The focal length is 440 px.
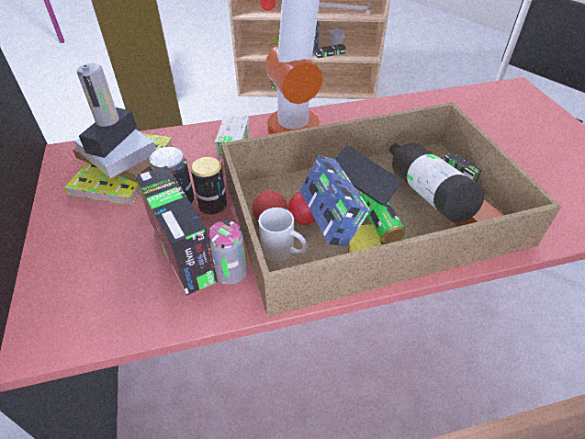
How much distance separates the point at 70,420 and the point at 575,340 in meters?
1.621

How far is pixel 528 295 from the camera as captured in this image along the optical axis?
5.603ft

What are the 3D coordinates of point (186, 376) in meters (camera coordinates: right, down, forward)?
(-0.355, 0.526, 1.487)

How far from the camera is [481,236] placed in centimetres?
85.4

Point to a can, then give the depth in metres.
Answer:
(384, 220), 0.901 metres

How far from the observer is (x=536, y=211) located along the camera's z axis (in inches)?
33.59

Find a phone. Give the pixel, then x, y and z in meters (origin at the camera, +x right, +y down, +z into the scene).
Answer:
(367, 175), at (0.160, -0.093, 0.937)

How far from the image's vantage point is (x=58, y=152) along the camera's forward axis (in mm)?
1182

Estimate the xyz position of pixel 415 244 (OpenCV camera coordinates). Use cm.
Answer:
(22.5, 4.6, 80.6)

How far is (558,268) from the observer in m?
1.797

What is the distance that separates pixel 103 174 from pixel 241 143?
1.175 ft

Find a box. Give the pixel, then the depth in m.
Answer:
(107, 136), 1.016 m

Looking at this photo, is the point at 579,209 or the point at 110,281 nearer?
the point at 110,281

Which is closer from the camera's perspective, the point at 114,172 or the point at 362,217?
the point at 362,217

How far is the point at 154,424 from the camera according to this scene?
137.7 centimetres

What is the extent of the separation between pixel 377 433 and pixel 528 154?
92.5cm

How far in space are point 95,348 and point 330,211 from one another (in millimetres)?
488

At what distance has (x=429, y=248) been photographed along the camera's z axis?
0.828 metres

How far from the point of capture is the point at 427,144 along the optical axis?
1.194 m
